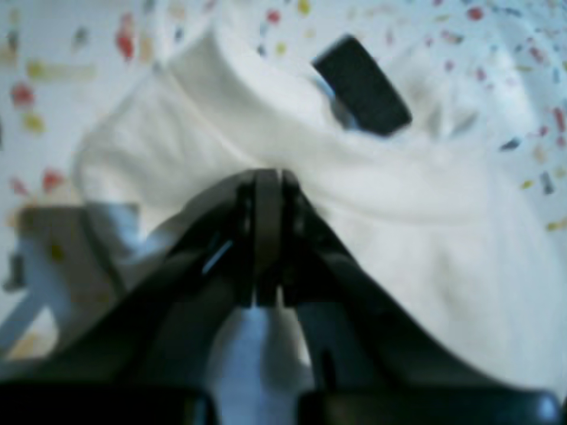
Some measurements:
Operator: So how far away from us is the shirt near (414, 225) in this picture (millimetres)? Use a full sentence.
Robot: Relative to the camera, the shirt near (414, 225) sits at a depth of 167 millimetres.
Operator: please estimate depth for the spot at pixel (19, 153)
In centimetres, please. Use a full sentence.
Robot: The camera is separated from the spot at pixel (19, 153) by 12.5 centimetres.
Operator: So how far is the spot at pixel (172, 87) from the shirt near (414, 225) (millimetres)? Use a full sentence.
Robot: The spot at pixel (172, 87) and the shirt near (414, 225) sit about 136 millimetres from each other.
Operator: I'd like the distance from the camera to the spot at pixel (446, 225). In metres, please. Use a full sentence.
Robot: Relative to the camera, the spot at pixel (446, 225) sits at a depth of 0.171 metres.
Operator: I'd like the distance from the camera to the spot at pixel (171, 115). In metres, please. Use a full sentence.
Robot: In this image, the depth of the spot at pixel (171, 115) is roughly 0.142 metres.
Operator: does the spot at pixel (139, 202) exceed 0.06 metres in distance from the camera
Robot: yes
